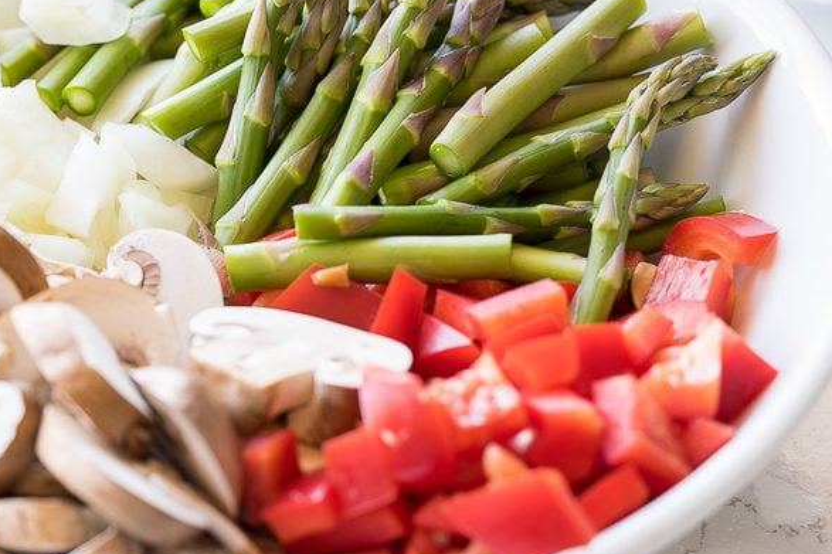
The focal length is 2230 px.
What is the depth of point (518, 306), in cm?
44.5
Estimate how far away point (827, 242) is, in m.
0.46
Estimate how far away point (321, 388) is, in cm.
42.4
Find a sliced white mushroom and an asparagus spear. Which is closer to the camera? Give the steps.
Sliced white mushroom: at (279, 359), depth ≈ 42.8 cm
Asparagus spear: at (316, 108), depth ≈ 50.5 cm
Comparison: 42.8 < 50.5
Answer: sliced white mushroom
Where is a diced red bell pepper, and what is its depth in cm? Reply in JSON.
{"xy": [520, 516], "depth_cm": 40.0}
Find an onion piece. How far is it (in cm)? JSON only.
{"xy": [71, 4], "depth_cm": 52.8}
